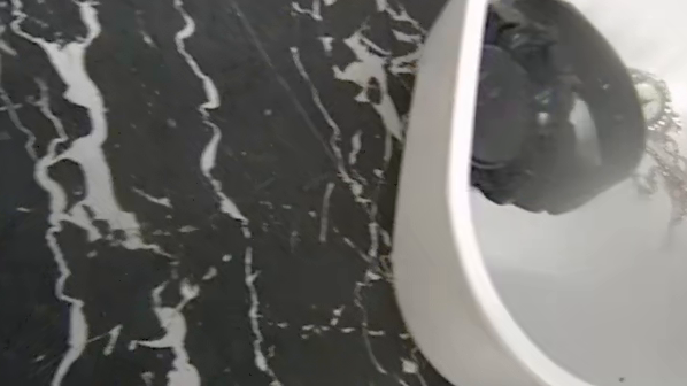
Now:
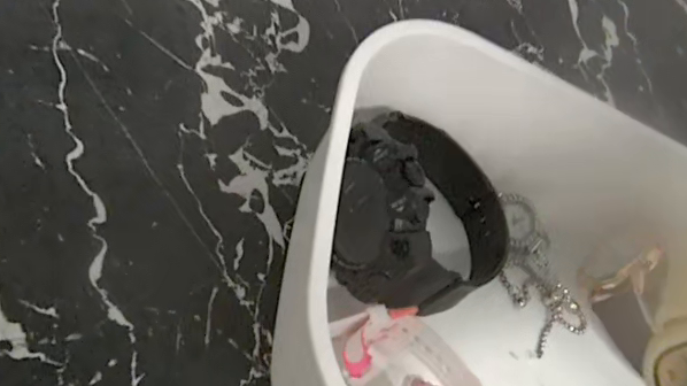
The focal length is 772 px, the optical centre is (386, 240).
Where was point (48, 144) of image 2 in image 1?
[158, 21]
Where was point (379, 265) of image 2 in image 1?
[519, 164]
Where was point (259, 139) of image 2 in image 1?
[376, 22]
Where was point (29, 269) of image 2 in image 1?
[141, 155]
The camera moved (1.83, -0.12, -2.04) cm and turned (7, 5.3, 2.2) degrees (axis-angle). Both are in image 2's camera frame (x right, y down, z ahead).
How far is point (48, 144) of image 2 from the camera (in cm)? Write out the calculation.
Same point in image 1: (158, 21)
Lens distortion: small, but non-square pixels can throw off triangulation
Depth ≈ 26.1 cm
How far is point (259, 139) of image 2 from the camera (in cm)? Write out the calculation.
Same point in image 1: (376, 22)
Lens distortion: small, but non-square pixels can throw off triangulation
Depth ≈ 30.4 cm
